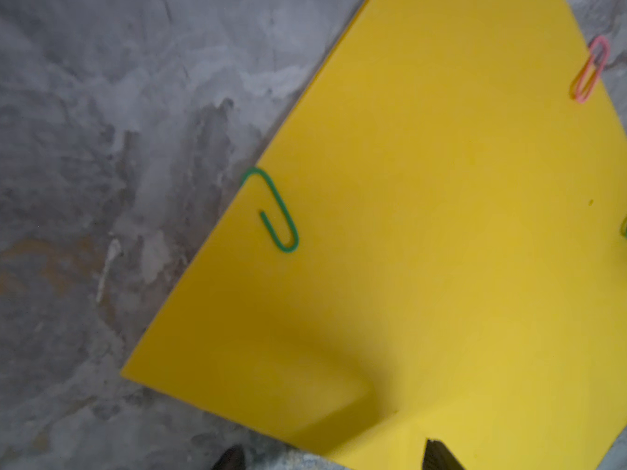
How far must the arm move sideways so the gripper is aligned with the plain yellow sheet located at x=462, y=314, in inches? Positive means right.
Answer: +1.7
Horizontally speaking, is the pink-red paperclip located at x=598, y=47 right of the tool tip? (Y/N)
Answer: Y
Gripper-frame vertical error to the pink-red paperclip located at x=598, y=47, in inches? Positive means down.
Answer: -4.1
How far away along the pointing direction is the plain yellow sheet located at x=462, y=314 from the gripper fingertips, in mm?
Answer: 30
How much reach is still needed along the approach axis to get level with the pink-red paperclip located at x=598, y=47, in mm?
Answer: 59
